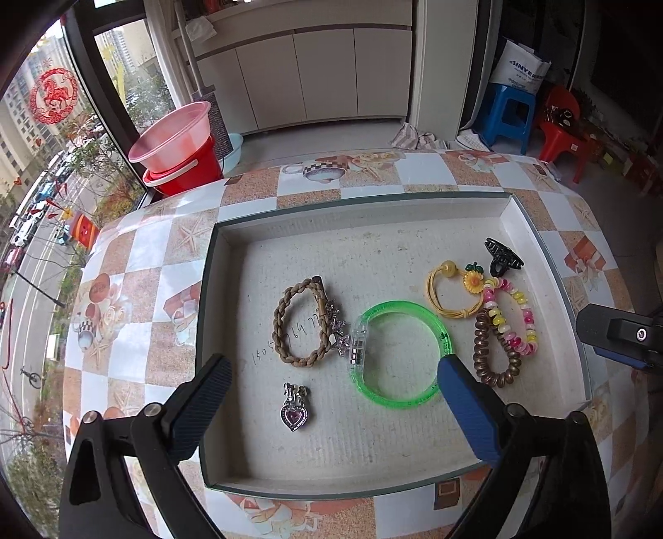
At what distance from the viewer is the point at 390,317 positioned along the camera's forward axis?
7.32 inches

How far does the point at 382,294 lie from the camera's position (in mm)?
195

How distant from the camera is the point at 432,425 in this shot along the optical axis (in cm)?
14.9

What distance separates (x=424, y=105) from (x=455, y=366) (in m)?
1.394

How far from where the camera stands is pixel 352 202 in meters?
0.205

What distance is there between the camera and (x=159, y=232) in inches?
9.81

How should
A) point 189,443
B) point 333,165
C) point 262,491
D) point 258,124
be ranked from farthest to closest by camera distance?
point 258,124 > point 333,165 > point 262,491 > point 189,443

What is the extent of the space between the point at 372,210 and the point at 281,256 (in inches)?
3.49

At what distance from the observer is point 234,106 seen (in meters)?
1.080

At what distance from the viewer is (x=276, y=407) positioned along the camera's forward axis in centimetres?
16.2

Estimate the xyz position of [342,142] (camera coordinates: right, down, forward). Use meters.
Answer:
(0.041, -0.754, 1.226)

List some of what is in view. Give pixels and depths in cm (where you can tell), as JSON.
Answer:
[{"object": "sunflower", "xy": [439, 299], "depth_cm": 19.0}, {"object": "pink stone", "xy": [294, 409], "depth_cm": 15.6}, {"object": "pink-and-yellow beaded bracelet", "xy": [526, 319]}, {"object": "counter", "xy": [136, 299], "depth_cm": 21.7}, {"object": "small sparkly silver charm", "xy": [338, 328], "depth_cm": 17.9}]

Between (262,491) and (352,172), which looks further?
(352,172)

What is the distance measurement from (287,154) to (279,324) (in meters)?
1.267

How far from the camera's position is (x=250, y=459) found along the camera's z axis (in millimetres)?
146

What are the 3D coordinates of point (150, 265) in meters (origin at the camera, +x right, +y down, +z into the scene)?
(-0.206, -0.021, 0.233)

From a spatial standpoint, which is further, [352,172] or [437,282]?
[352,172]

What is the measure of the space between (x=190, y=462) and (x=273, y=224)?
0.714 ft
